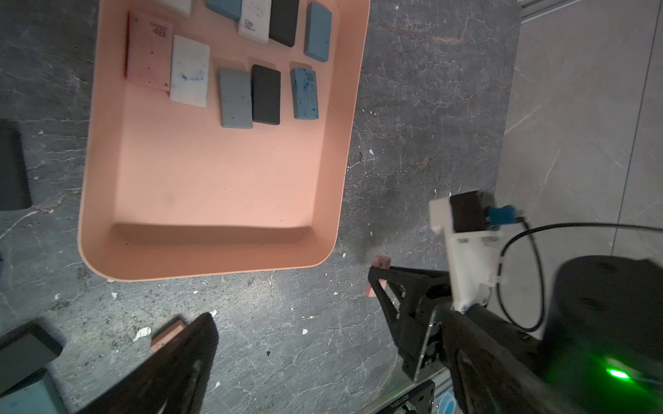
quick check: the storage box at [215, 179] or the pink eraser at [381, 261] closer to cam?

The storage box

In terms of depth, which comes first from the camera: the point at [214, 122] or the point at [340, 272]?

The point at [214, 122]

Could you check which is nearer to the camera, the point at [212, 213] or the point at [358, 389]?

The point at [212, 213]

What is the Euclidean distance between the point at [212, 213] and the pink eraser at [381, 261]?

Approximately 7.1 in

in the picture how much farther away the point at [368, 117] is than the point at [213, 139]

Approximately 3.7 in

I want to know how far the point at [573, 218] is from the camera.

Approximately 17.7 in

